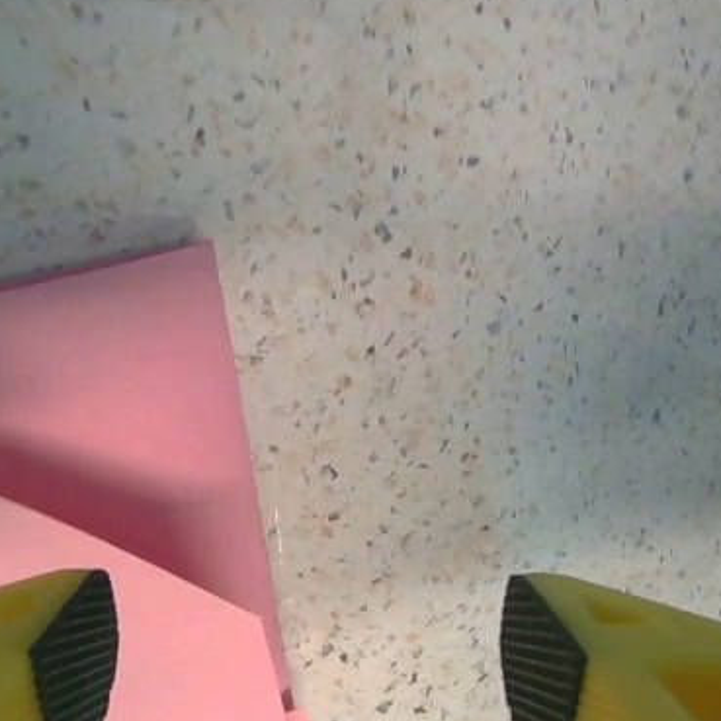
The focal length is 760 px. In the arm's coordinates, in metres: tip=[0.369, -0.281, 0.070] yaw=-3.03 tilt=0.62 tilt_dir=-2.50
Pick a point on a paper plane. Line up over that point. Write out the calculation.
Paper plane: pixel (43, 428)
Going straight down, the gripper lands at: (147, 468)
Offset right in the image ≈ -0.018 m
Offset up in the image ≈ 0.011 m
Image right, in the arm's axes = (cos(yaw), sin(yaw)) = (cos(-3.03), sin(-3.03)) = (-0.994, -0.111)
Image up, in the arm's axes = (-sin(yaw), cos(yaw)) = (0.111, -0.994)
Move = offset right × image right + offset up × image up = -0.018 × (-0.994, -0.111) + 0.011 × (0.111, -0.994) = (0.019, -0.009) m
Target = tip + move = (0.369, -0.281) + (0.019, -0.009) = (0.388, -0.290) m
Length of the move = √(0.019² + (-0.009)²) = 0.021 m
Lined up before the move (within 0.02 m)? 0.021 ≥ 0.02, so no
